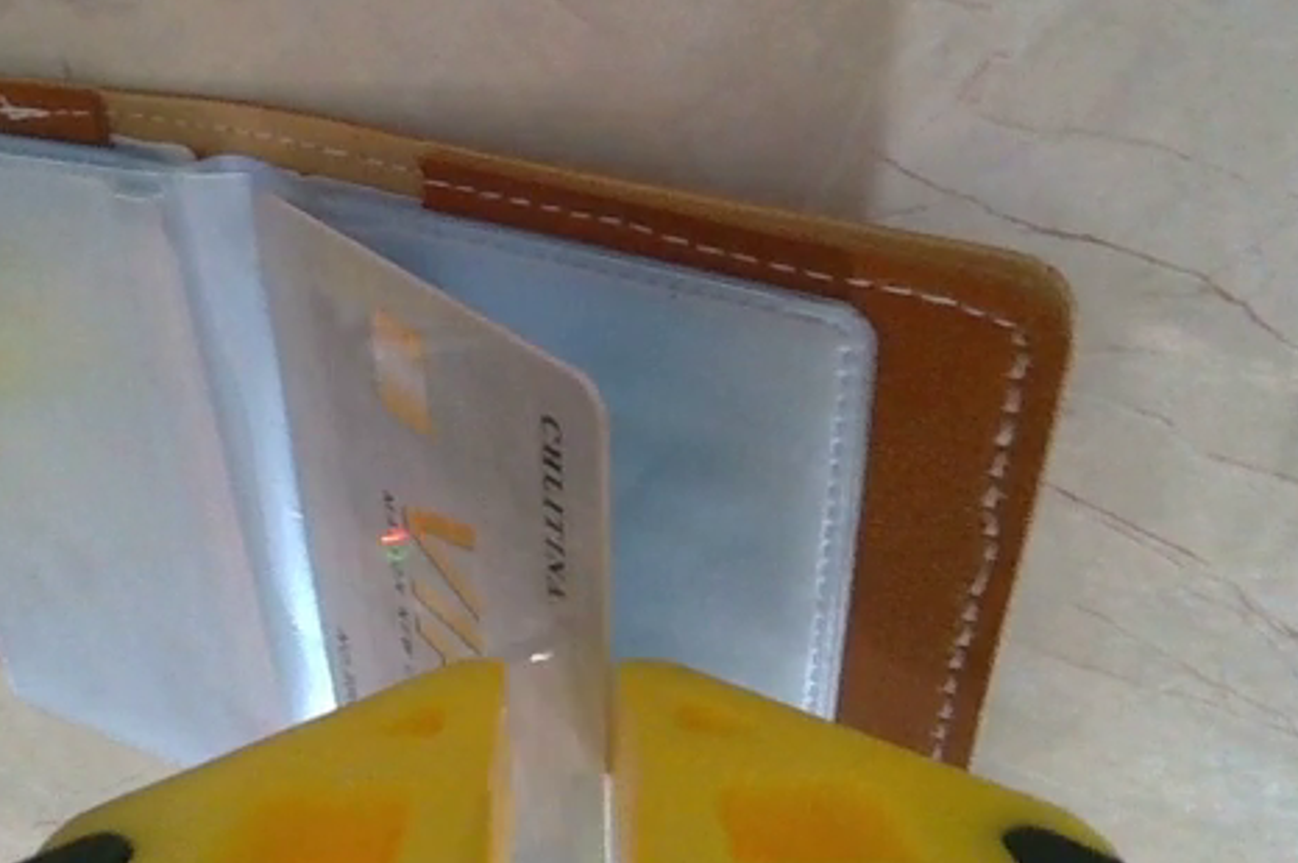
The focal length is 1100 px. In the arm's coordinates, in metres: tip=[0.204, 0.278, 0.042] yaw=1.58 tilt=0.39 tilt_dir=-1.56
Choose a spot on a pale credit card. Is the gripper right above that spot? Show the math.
Pale credit card: at (460, 438)
Going straight down, the gripper lands at: (587, 661)
Offset right in the image ~ -0.014 m
Offset up in the image ~ 0.017 m
Image right, in the arm's axes = (cos(yaw), sin(yaw)) = (cos(1.58), sin(1.58)) = (-0.009, 1.000)
Image up, in the arm's axes = (-sin(yaw), cos(yaw)) = (-1.000, -0.009)
Move = offset right * image right + offset up * image up = -0.014 * (-0.009, 1.000) + 0.017 * (-1.000, -0.009) = (-0.017, -0.014) m
Goal = tip + move = (0.204, 0.278) + (-0.017, -0.014) = (0.187, 0.264) m
Distance to move = sqrt((-0.017)**2 + (-0.014)**2) = 0.022 m
Lined up (within 0.02 m)? 0.022 >= 0.02, so no
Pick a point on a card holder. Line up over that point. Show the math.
Card holder: at (942, 438)
Going straight down, the gripper lands at: (587, 661)
Offset right in the image ~ 0.027 m
Offset up in the image ~ 0.022 m
Image right, in the arm's axes = (cos(yaw), sin(yaw)) = (cos(1.58), sin(1.58)) = (-0.009, 1.000)
Image up, in the arm's axes = (-sin(yaw), cos(yaw)) = (-1.000, -0.009)
Move = offset right * image right + offset up * image up = 0.027 * (-0.009, 1.000) + 0.022 * (-1.000, -0.009) = (-0.022, 0.027) m
Goal = tip + move = (0.204, 0.278) + (-0.022, 0.027) = (0.182, 0.305) m
Distance to move = sqrt((-0.022)**2 + 0.027**2) = 0.035 m
Already lined up (within 0.02 m)? 0.035 >= 0.02, so no
